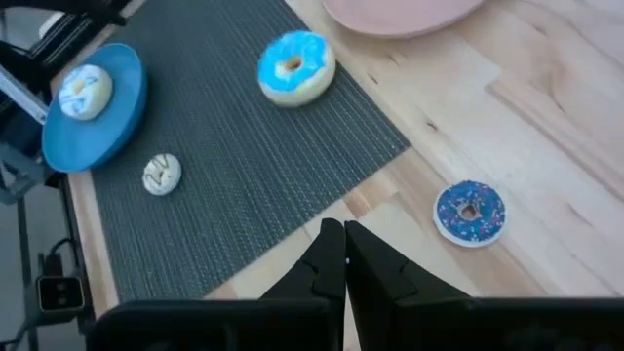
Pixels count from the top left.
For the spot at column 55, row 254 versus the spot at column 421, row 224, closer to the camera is the spot at column 421, row 224.
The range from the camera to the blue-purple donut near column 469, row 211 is 0.231 m.
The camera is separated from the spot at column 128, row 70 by 0.458 m.
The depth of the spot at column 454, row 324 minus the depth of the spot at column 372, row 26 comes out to -0.274 m.
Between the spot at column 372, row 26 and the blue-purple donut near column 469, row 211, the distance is 0.201 m.
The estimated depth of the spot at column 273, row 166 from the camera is 0.328 m.
